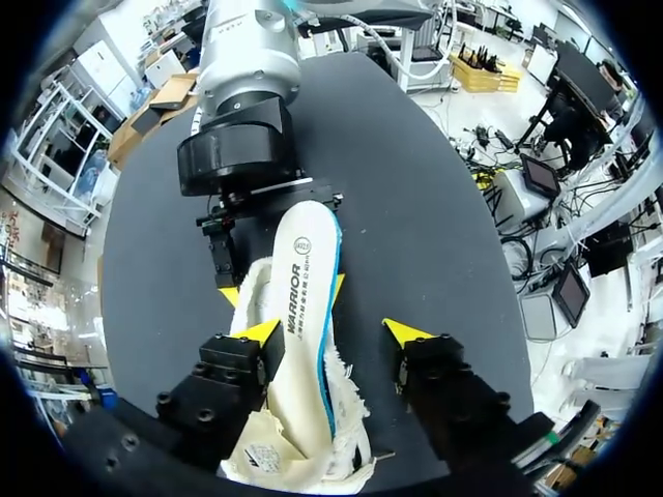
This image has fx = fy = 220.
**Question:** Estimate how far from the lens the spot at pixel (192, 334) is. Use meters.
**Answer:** 0.208 m

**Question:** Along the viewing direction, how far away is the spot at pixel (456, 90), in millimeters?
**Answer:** 1278 mm

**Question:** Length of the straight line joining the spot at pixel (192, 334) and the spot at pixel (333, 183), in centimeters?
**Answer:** 25.0 cm

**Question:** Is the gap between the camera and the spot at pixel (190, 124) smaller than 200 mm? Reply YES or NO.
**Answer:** NO

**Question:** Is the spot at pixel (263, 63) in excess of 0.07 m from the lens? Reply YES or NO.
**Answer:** YES

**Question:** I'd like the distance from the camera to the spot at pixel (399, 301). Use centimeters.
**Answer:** 19.7 cm

